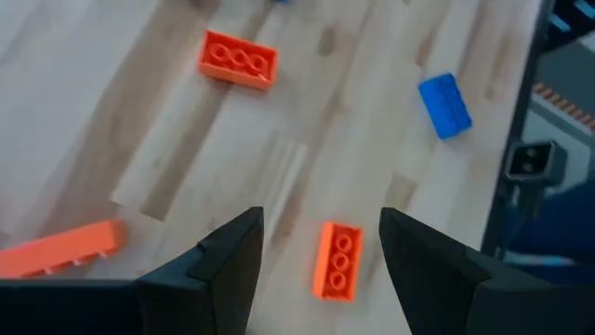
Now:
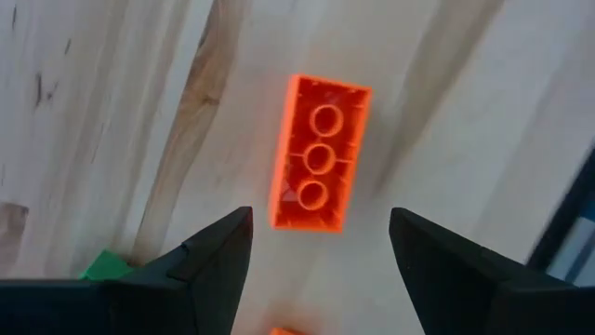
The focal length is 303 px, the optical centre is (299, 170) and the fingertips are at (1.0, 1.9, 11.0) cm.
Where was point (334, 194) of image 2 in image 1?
[348, 282]
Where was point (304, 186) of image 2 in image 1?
[333, 276]
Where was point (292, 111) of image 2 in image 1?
[330, 238]
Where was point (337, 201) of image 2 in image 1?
[349, 285]
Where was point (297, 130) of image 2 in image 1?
[331, 247]
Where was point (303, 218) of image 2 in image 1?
[334, 294]
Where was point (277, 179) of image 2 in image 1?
[322, 271]
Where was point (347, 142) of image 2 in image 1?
[353, 255]
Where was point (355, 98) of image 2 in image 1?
[356, 233]
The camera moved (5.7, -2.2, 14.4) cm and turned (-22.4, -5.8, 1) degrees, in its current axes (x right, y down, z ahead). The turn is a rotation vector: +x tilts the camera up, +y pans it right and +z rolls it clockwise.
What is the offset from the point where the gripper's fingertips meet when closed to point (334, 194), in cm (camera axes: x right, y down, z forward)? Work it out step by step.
Same point in image 1: (348, 282)
Lens distortion: small
Without the rotation = (348, 282) rotated by (22.4, 5.8, -1) degrees = (377, 159)
Shift in x = 377 − 334 = 43 px
Pixels from centre = 377 − 299 = 78 px
Depth = (focal length × move right − pixels from centre × move ahead) ÷ shift = (303 × 5.7 − 78 × 14.4) ÷ 43 = (1727.1 − 1123.2) ÷ 43 = 603.9 ÷ 43 = 14.0 cm
Right of the camera = (x − centre x) × depth ÷ focal length = (334 − 299) × 14.0 ÷ 303 = 1.6 cm
Down from the camera = (y − centre y) × depth ÷ focal length = (194 − 170) × 14.0 ÷ 303 = 1.1 cm
From the fingertips = (right, down, depth) − fingertips = (1.6, 1.1, 14.0) − (1.0, 1.9, 11.0) = (0.6, -0.8, 3.0) cm
Between the fingers? no
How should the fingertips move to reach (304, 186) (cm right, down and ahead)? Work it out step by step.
Same point in image 1: (333, 276)
Lens distortion: small
Without the rotation = (333, 276) rotated by (22.4, 5.8, -1) degrees = (363, 153)
Shift in x = 363 − 304 = 59 px
Pixels from centre = 363 − 299 = 64 px
Depth = (focal length × move right − pixels from centre × move ahead) ÷ shift = (303 × 5.7 − 64 × 14.4) ÷ 59 = (1727.1 − 921.6) ÷ 59 = 805.5 ÷ 59 = 13.7 cm
Right of the camera = (x − centre x) × depth ÷ focal length = (304 − 299) × 13.7 ÷ 303 = 0.2 cm
Down from the camera = (y − centre y) × depth ÷ focal length = (186 − 170) × 13.7 ÷ 303 = 0.7 cm
From the fingertips = (right, down, depth) − fingertips = (0.2, 0.7, 13.7) − (1.0, 1.9, 11.0) = (-0.8, -1.2, 2.7) cm
Between the fingers? no
